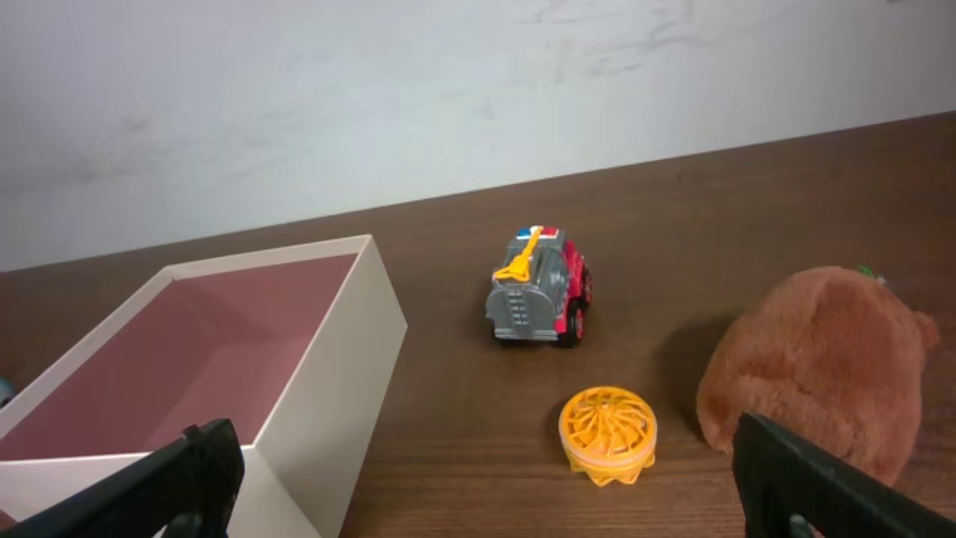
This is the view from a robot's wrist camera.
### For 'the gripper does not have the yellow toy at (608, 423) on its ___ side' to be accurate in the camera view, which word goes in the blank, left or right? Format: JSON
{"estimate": "left"}

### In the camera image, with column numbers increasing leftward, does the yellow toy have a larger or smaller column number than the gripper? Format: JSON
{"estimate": "smaller"}

